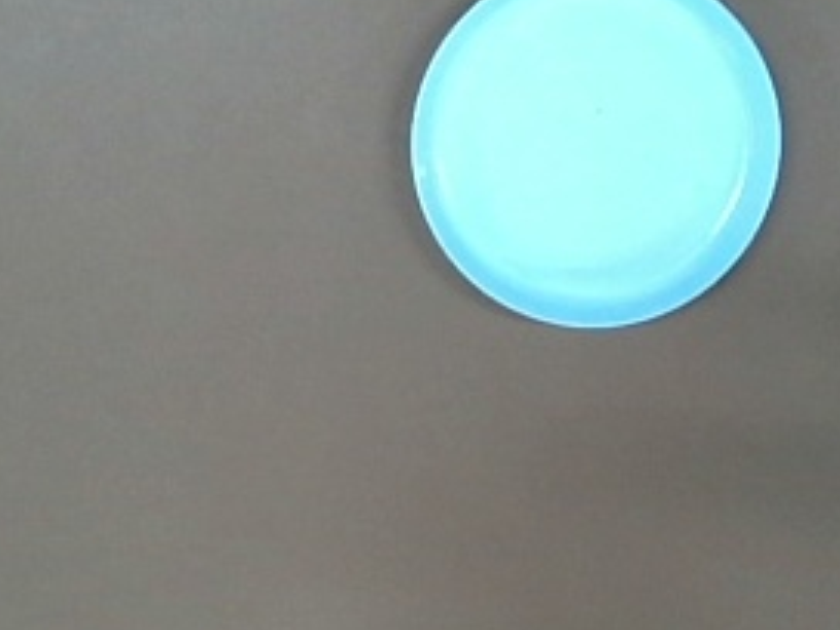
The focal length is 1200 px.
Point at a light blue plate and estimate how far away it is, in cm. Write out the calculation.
Pixel: (600, 109)
Endpoints: (412, 142), (779, 142)
Size in the image = 779 - 412 = 367 px
True size ~ 18.6 cm
Distance = focal length * true size / size in the image = 1200 * 18.6 / 367 = 60.8 cm
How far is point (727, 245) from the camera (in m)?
0.62
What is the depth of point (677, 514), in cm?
65.6
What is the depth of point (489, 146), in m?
0.62
